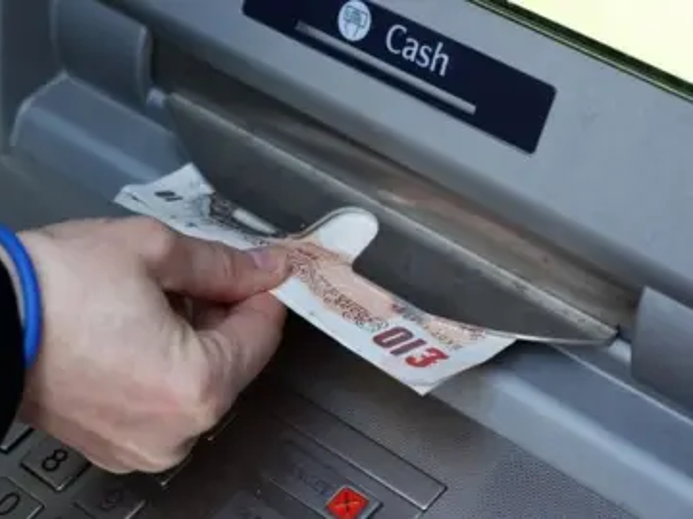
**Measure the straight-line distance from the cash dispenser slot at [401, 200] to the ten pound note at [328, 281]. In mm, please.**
39 mm

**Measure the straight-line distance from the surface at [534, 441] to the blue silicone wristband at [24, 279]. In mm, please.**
188 mm

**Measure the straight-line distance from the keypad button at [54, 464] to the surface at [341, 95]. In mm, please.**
165 mm

